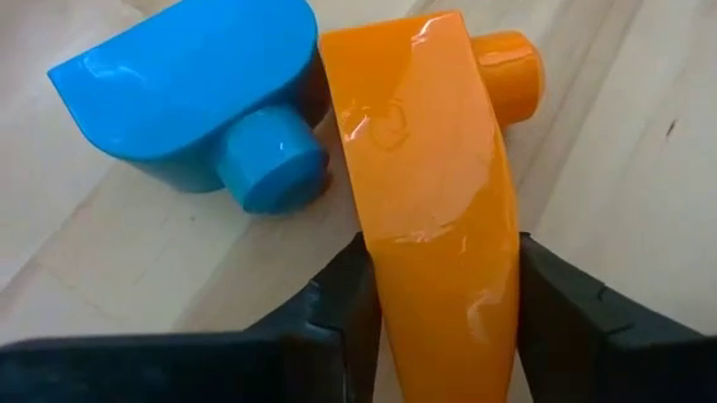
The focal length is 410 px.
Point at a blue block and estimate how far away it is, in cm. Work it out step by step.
Location: (190, 94)
Edge pixels: (163, 12), (271, 211)
Size in pixels = sqrt((271 - 163)^2 + (211 - 12)^2) = 226 px
True size ≈ 5.7 cm
Distance = focal length * true size / size in pixels = 410 * 5.7 / 226 = 10.3 cm
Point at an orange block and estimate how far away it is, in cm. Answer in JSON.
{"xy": [412, 75], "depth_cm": 9.7}
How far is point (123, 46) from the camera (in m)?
0.099
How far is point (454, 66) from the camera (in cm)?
9.8
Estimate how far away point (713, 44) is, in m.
0.147
